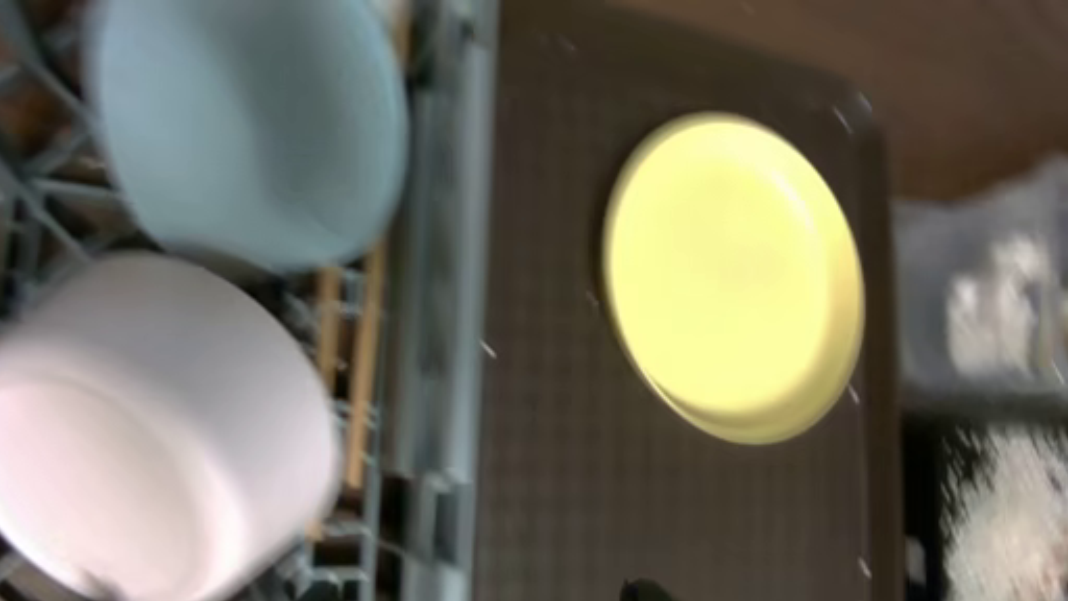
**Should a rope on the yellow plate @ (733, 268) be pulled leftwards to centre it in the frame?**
yes

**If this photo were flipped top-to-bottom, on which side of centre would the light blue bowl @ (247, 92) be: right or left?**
left

